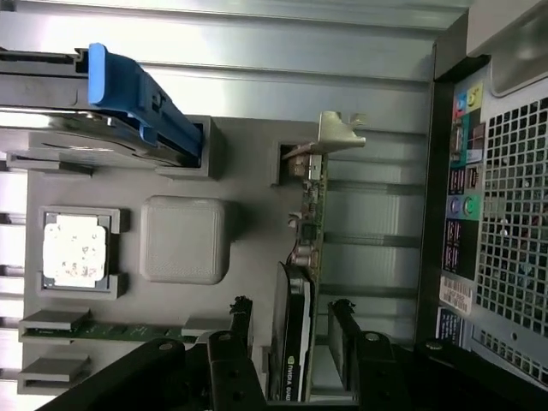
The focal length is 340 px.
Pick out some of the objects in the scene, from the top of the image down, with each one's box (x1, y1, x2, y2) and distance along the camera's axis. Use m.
- grey plastic tray: [25, 118, 318, 372], 0.256 m
- silver CPU chip: [43, 215, 106, 288], 0.236 m

